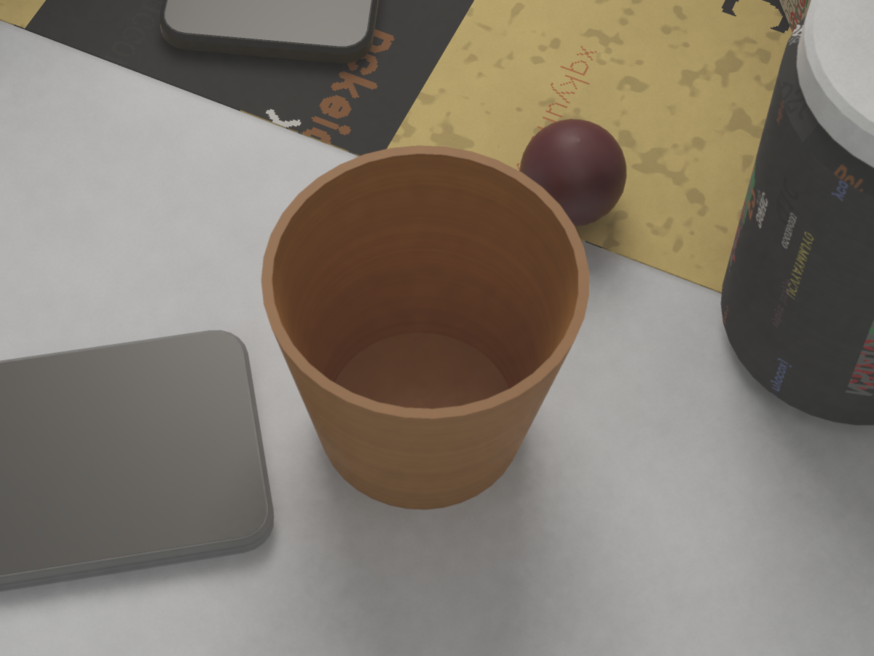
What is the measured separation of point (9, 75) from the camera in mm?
679

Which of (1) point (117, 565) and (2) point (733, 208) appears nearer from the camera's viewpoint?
(1) point (117, 565)

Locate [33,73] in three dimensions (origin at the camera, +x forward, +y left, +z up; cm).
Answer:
(68.0, 13.9, 8.8)

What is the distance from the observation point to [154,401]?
60.2cm

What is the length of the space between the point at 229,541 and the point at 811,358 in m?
0.180

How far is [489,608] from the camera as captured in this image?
1.891ft

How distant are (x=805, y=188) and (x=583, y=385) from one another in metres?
0.115

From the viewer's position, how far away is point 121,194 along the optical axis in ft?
2.142

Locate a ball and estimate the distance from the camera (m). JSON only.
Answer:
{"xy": [577, 168], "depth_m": 0.622}

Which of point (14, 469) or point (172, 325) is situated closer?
point (14, 469)

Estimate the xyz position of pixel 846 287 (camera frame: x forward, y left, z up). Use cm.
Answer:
(54.9, -11.4, 1.1)

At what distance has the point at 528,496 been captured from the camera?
59.6 cm

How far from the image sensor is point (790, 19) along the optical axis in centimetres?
69.5

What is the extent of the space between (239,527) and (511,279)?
0.357 feet

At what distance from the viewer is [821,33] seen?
51.7 centimetres

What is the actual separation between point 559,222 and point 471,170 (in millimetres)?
32

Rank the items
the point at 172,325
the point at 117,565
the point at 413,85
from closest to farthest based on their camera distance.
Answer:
1. the point at 117,565
2. the point at 172,325
3. the point at 413,85

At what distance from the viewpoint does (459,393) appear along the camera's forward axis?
0.611m
